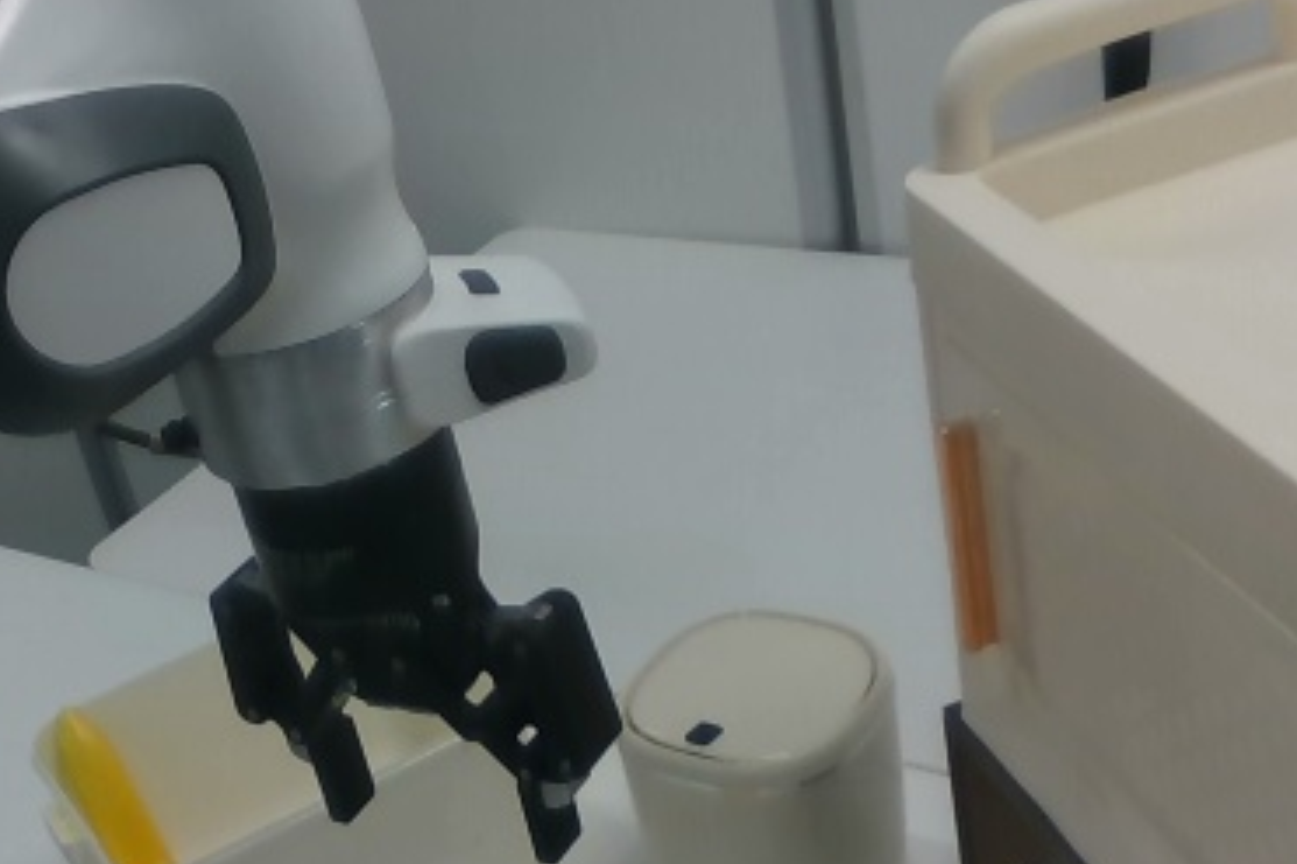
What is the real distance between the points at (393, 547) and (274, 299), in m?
0.10
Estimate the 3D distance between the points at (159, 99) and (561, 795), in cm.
28.0
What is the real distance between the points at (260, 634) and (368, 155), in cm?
20.0
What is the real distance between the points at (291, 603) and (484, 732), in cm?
7.9
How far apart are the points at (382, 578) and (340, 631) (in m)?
0.06
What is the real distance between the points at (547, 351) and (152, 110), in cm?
15.3
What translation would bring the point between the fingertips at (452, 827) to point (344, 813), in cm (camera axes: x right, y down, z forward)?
-4.0, -0.4, 1.6
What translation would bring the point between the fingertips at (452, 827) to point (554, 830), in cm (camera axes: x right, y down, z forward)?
3.5, -0.2, -3.9
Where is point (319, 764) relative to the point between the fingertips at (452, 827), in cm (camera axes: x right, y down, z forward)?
-4.9, -2.3, 0.3
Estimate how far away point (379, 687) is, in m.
0.74
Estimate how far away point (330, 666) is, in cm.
73.1
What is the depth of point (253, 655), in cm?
76.4
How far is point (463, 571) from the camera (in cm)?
69.6
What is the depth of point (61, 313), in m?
0.56
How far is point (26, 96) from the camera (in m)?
0.56
